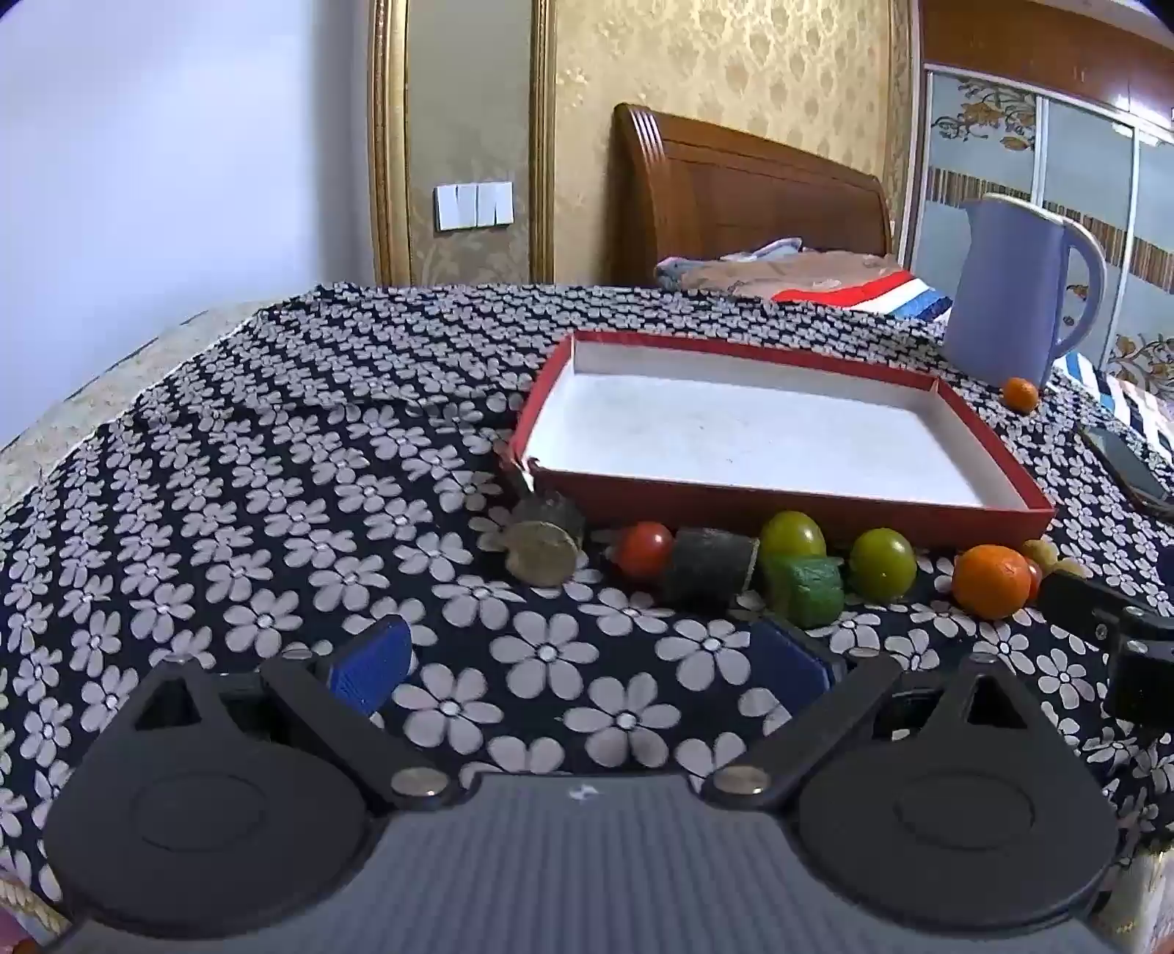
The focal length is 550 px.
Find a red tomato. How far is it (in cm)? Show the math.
Pixel: (646, 544)
Edge pixels: (628, 576), (662, 524)
Apparent size = √((662 − 628)² + (576 − 524)²) = 62 px
True size ≈ 2.7 cm
Depth = focal length × true size ÷ apparent size = 550 × 2.7 ÷ 62 = 24.0 cm
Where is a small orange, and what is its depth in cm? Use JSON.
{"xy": [992, 577], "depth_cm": 20.4}
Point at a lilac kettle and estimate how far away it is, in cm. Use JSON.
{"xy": [1004, 319], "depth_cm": 48.5}
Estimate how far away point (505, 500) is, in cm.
29.1
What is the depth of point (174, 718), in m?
0.07
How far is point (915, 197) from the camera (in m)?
2.62
